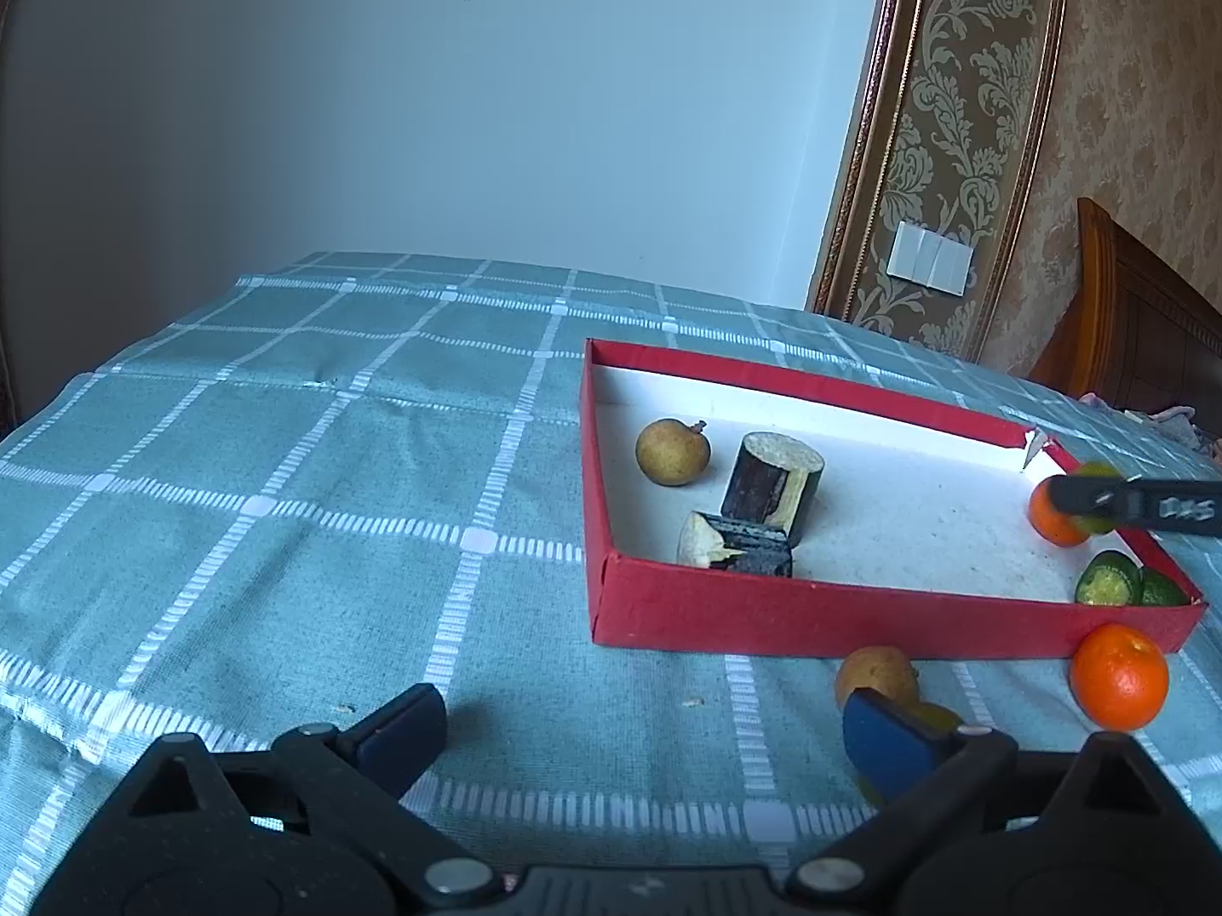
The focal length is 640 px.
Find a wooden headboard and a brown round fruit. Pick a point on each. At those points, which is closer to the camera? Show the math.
Wooden headboard: pixel (1150, 323), depth: about 106.6 cm
Brown round fruit: pixel (671, 450), depth: about 25.9 cm
Depths: 25.9 < 106.6
Answer: brown round fruit
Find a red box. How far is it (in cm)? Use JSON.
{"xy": [834, 609], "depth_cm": 18.6}
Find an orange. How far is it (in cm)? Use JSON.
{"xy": [1121, 676], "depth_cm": 18.7}
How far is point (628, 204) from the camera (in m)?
0.785
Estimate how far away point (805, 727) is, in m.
0.180
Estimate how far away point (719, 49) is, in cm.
67.6
